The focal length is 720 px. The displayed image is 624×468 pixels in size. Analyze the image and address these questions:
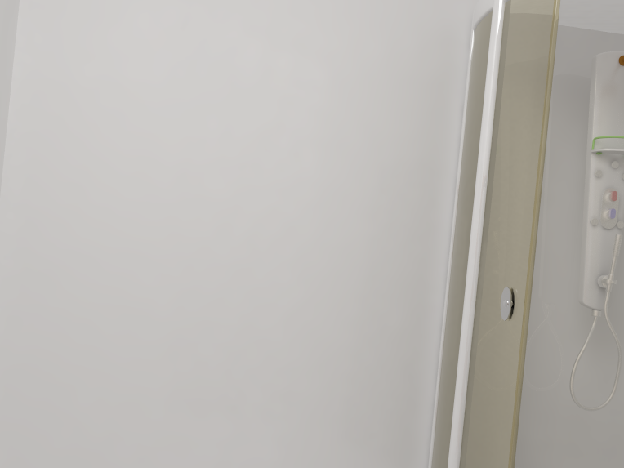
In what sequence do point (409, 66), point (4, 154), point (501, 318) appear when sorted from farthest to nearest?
point (409, 66) > point (4, 154) > point (501, 318)

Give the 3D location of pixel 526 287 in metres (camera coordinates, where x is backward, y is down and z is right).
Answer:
(-2.28, 0.17, 0.67)

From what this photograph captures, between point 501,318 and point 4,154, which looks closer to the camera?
point 501,318

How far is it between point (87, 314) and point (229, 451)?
74cm

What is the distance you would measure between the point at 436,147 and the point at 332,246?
567mm

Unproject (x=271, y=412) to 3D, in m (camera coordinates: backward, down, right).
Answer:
(-2.73, 0.68, -0.15)

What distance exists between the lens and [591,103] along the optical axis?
2763 millimetres

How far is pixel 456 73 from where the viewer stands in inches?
113

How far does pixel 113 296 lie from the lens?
8.70 ft

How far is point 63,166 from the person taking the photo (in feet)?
8.65

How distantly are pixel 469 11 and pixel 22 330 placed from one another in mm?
2089

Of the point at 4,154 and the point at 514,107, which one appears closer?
the point at 514,107

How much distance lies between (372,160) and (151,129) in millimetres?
846

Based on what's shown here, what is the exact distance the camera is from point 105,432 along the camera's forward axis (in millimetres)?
2629

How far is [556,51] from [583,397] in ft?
4.53

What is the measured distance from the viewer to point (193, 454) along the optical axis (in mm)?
2678

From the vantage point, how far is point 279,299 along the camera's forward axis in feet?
9.01

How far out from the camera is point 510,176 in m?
2.39

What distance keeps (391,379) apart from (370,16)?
4.60 feet

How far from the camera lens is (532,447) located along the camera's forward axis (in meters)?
2.86

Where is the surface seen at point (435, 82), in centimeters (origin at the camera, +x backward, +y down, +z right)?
(-287, -59, 48)

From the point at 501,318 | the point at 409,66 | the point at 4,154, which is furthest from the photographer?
the point at 409,66

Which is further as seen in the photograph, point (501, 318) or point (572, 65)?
point (572, 65)
